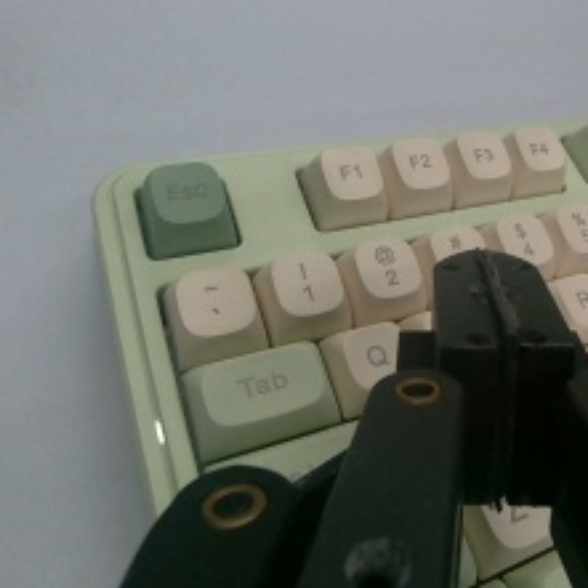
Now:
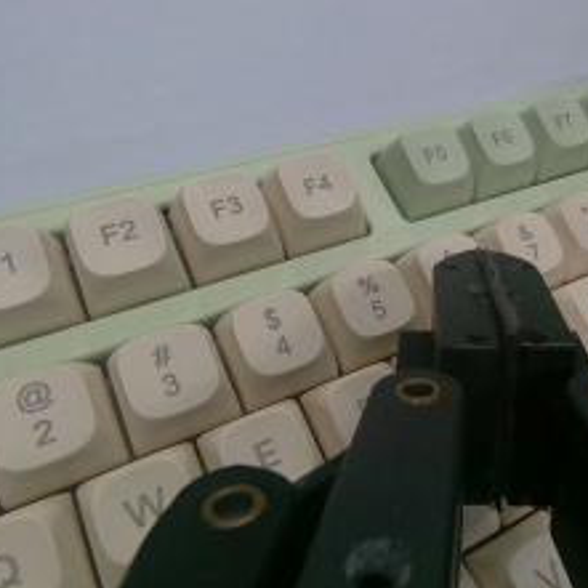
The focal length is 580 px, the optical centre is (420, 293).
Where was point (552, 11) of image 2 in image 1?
out of view
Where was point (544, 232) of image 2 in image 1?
out of view
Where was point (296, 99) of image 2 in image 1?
[470, 98]
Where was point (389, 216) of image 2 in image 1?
[577, 181]
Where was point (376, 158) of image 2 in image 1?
[563, 139]
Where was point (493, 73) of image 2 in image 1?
out of view
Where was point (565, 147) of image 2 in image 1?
out of view
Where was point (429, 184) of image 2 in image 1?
out of view
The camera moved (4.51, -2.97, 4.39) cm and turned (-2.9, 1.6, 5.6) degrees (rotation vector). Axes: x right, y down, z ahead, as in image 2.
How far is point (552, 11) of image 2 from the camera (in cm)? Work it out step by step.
In image 1: out of view, so can't triangulate
Depth ≈ 24.9 cm
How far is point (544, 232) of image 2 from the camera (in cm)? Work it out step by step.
In image 1: out of view, so can't triangulate
Depth ≈ 12.7 cm
